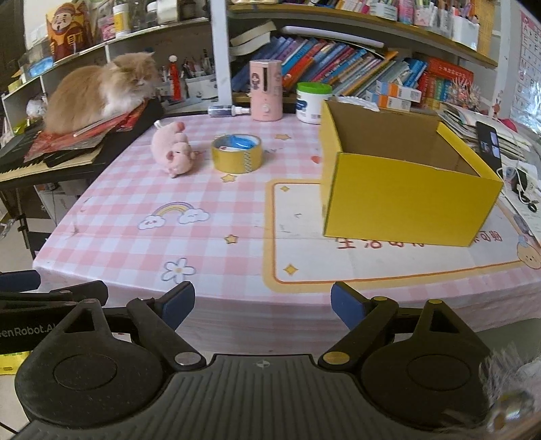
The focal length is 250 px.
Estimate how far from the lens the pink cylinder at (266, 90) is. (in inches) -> It's 21.9 inches away.
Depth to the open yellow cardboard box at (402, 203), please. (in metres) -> 0.255 metres.
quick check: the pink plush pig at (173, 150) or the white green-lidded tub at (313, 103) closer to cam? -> It looks like the pink plush pig is nearer.
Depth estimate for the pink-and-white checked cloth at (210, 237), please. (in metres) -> It's about 0.312 metres away.
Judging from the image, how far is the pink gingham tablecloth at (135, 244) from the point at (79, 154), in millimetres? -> My estimate is 417 millimetres.
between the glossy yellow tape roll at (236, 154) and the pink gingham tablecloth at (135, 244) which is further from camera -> I'd go with the glossy yellow tape roll.
